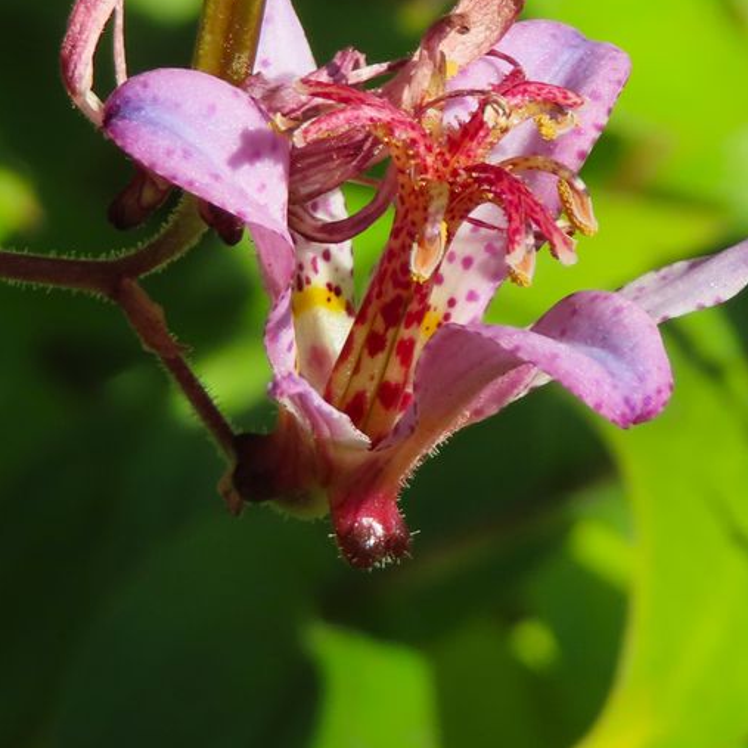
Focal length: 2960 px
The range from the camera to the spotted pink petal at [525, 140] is 16.4 centimetres.
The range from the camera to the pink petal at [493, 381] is 15.5 centimetres.
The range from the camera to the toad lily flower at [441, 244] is 16.2 centimetres.
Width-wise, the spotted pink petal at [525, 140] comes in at 0.8 centimetres.
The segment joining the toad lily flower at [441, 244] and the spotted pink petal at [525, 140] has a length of 0.8 centimetres.
